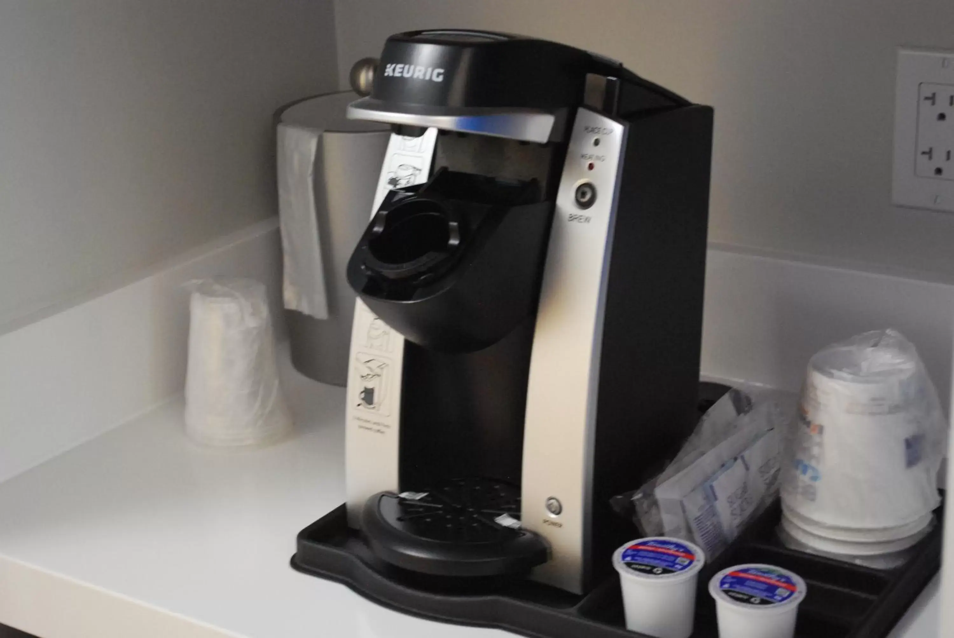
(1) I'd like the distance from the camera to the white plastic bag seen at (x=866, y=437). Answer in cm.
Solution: 107.2 cm
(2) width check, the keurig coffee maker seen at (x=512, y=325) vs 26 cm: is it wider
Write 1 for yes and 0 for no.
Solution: 0
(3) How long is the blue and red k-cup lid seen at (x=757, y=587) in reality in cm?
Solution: 5.1 cm
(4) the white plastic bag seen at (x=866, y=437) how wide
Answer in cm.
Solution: 8.5 cm
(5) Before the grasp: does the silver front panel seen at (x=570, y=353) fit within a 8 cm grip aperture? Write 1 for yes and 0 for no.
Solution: 1
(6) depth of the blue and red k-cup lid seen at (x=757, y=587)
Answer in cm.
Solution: 103.5 cm
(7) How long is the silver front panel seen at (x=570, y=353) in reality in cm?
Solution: 25.7 cm
